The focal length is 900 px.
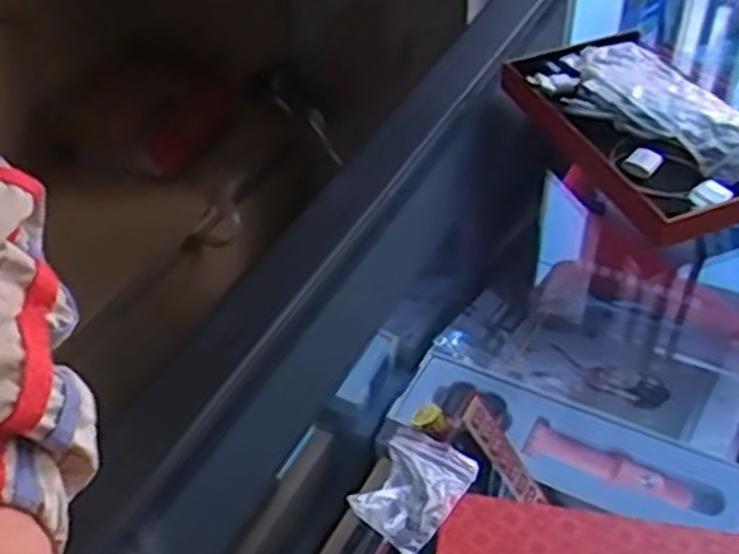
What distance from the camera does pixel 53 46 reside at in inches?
45.77

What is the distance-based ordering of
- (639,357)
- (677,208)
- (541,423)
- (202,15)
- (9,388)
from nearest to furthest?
(9,388) < (677,208) < (541,423) < (639,357) < (202,15)

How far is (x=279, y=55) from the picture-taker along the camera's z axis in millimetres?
1073

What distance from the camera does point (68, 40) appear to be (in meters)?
1.16

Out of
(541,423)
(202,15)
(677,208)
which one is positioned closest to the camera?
(677,208)

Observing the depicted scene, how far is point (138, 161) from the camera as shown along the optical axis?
1.21m

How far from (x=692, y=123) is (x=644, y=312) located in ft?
0.88

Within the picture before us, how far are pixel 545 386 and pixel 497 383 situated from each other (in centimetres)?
4.5

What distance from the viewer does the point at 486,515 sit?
1.238 feet

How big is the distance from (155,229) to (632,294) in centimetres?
67.1

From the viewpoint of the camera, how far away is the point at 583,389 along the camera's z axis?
71.8 cm

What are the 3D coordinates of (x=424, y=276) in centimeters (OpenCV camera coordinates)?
(4.9, -0.1, 79.5)

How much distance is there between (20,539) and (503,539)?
18.6 cm

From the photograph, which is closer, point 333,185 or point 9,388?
point 9,388

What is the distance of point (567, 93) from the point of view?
1.908ft

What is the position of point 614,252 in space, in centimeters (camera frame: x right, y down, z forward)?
(20.2, -2.1, 74.7)

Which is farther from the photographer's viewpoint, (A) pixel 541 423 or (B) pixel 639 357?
(B) pixel 639 357

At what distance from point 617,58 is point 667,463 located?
0.916 feet

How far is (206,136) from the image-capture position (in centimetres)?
119.6

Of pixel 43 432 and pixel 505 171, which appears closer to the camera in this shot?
pixel 43 432

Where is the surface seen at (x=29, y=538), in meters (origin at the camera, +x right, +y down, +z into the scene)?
(-0.108, 0.083, 0.288)

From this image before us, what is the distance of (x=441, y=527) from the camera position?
372mm

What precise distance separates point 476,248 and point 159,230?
53.6cm
